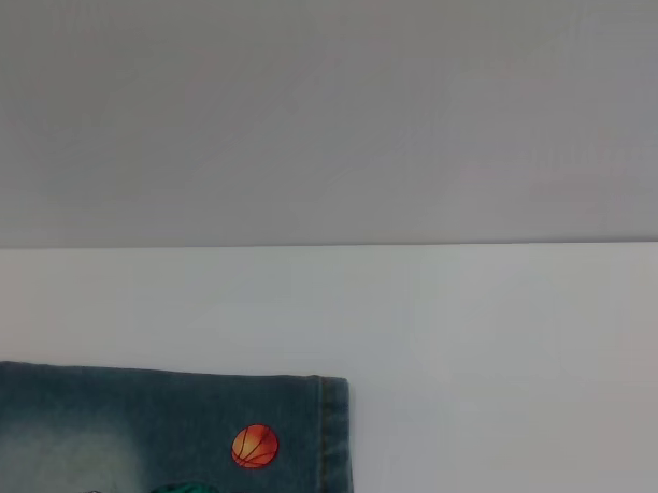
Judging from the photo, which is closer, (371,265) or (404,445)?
(404,445)

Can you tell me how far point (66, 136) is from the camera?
441 mm

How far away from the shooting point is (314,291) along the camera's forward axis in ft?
1.52

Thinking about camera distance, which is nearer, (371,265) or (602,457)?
(602,457)

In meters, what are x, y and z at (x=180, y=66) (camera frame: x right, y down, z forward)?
(-0.090, -0.109, 0.395)

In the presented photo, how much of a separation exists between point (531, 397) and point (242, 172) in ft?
0.79

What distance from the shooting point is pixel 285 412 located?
15.13 inches

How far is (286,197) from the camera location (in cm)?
47.0

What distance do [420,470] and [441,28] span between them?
0.24m

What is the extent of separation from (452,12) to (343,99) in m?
0.08

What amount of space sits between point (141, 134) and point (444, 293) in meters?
0.23

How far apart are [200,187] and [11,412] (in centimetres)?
18.9

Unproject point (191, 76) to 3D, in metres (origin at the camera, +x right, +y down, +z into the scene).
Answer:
(-0.084, -0.104, 0.401)

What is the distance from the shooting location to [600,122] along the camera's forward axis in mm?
400

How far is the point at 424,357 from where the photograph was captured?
1.356 feet

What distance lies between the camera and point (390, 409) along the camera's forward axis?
0.39 m

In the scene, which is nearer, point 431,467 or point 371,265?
point 431,467

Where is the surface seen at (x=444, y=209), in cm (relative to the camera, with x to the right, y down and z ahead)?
(8.3, -2.6, 46.5)

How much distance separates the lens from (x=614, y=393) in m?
0.38

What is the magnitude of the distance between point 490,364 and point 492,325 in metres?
0.03

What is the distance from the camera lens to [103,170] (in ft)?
1.52
